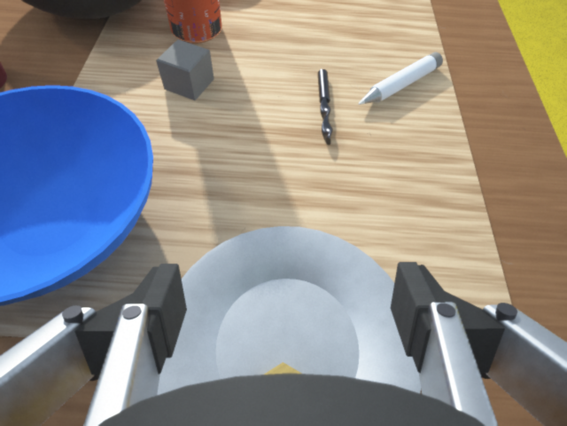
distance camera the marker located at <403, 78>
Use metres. Roughly 0.352 m.
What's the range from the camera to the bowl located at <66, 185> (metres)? Roughly 0.289 m from the viewpoint.
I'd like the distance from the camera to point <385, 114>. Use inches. Roughly 13.6 in from the viewpoint.
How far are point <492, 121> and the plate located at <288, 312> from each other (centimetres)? Approximately 26.1 cm.
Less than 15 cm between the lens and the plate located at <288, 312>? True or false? false
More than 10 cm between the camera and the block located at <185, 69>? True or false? true
